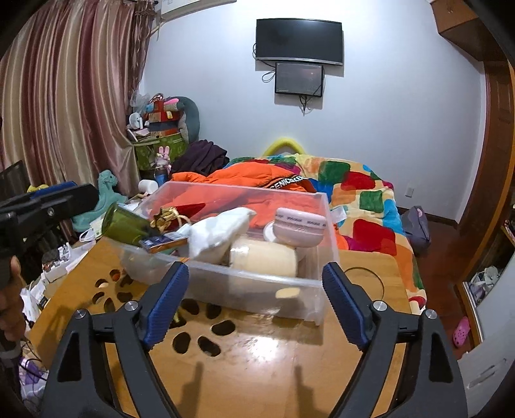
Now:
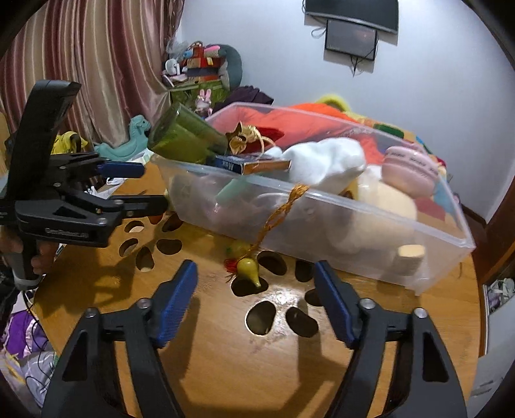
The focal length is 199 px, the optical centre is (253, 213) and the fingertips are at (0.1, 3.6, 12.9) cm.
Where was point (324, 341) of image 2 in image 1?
[225, 359]
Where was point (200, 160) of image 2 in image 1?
[133, 240]
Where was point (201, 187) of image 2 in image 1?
[137, 258]
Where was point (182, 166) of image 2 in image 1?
[122, 246]
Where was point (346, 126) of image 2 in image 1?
[257, 190]
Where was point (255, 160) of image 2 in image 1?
[161, 244]
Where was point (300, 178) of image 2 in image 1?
[192, 251]
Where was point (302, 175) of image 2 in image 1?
[192, 249]
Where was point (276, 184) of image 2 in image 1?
[171, 259]
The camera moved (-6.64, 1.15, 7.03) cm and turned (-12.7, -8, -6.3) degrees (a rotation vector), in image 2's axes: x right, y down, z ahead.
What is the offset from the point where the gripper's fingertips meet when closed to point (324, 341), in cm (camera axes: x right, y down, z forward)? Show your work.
Match in image 1: (225, 359)
Lens distortion: too large to triangulate
Estimated depth ~ 11.2 cm
Right of the camera ~ 5.0 cm
Down from the camera ~ 9.0 cm
From the fingertips = (right, down, depth) - fingertips = (5.0, 9.0, 11.2) - (0.1, 3.6, 12.9) = (4.9, 5.4, -1.7) cm
If I closed now, would that point be between the fingertips? no
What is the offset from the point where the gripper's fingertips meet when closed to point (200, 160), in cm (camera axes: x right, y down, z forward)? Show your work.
Match in image 1: (133, 240)
Lens distortion: too large to triangulate
Estimated depth ~ 14.3 cm
Right of the camera ~ -4.1 cm
Down from the camera ~ -4.0 cm
From the fingertips = (right, down, depth) - fingertips = (-4.1, -4.0, 14.3) - (0.1, 3.6, 12.9) = (-4.2, -7.6, 1.4) cm
If I closed now, would that point be between the fingertips? no
